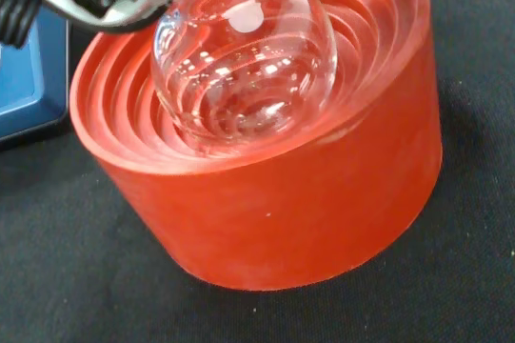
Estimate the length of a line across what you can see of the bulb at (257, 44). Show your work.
Actual size ~ 4.8 cm
Opposite edges: (152, 71), (331, 26)
Size in pixels = sqrt((331 - 152)**2 + (71 - 26)**2) = 185 px
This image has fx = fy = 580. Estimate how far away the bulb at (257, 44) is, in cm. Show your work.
Depth = focal length * actual size / size in pixels = 580 * 4.8 / 185 = 15.0 cm
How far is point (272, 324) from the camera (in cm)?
14.9
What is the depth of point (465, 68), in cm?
18.3
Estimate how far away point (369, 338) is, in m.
0.138
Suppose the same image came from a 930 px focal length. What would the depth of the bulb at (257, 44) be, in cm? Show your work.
Depth = focal length * actual size / size in pixels = 930 * 4.8 / 185 = 24.1 cm
